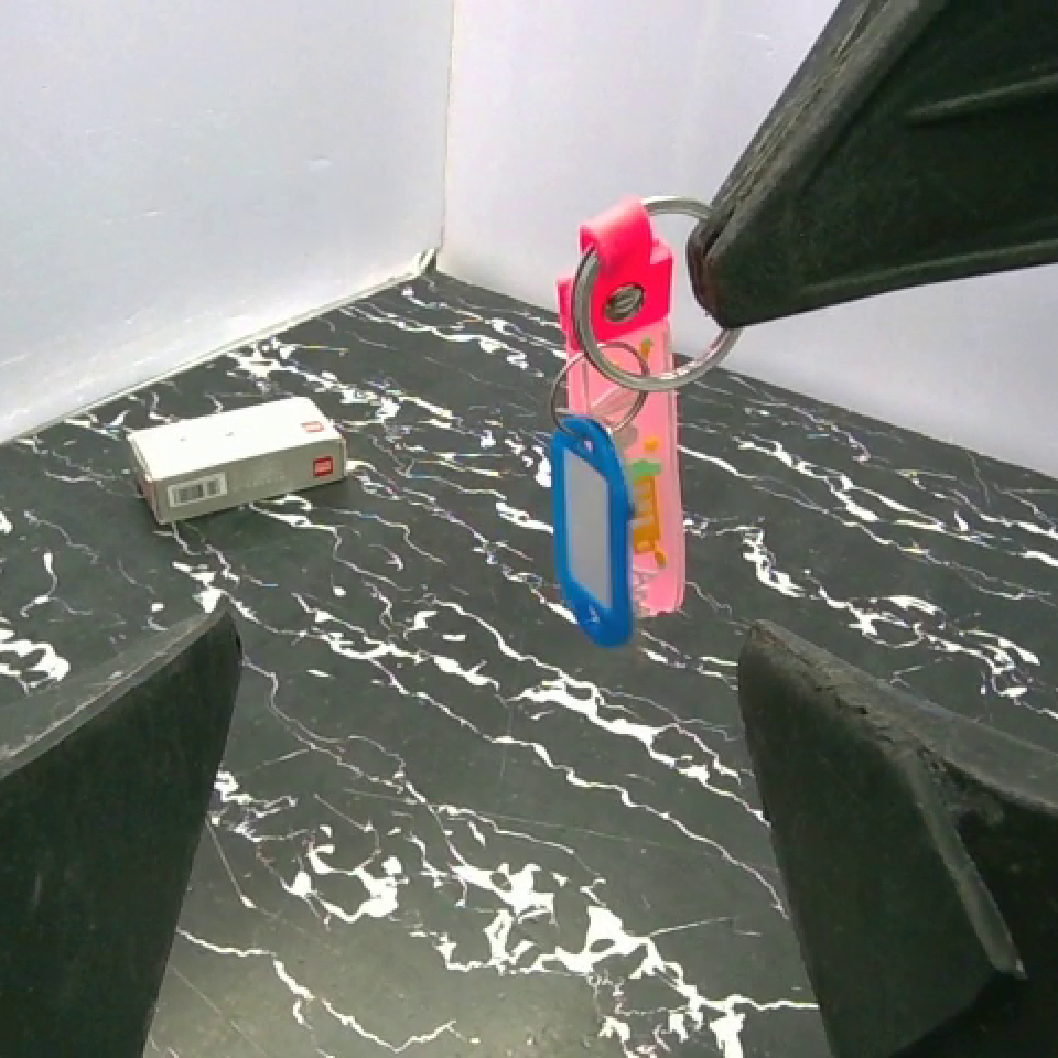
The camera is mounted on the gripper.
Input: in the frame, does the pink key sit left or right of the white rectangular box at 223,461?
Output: Right
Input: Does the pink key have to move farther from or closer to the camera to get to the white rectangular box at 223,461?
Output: Farther
